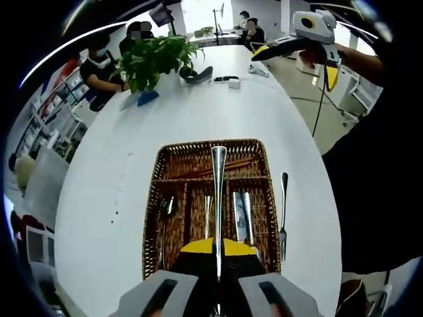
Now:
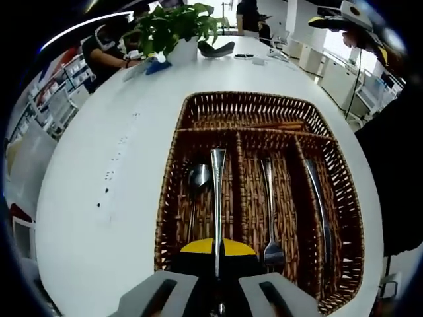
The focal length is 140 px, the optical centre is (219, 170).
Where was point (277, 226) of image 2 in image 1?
hidden
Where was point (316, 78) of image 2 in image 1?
[314, 78]
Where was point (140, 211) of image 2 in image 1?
[137, 226]
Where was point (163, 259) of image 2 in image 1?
[147, 253]
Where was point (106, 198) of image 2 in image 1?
[116, 217]
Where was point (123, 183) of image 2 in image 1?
[126, 208]
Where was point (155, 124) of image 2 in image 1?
[144, 164]
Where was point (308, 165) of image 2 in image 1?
[246, 198]
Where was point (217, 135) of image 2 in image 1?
[175, 183]
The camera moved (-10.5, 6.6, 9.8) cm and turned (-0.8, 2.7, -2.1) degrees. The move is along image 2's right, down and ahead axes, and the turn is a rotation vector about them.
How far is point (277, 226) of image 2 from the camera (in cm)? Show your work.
Same point in image 1: hidden, so can't triangulate
Depth by eye ≈ 15.5 cm
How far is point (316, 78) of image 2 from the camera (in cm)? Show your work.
Same point in image 1: (314, 78)
Lens distortion: too large to triangulate
Depth by eye ≈ 194.0 cm
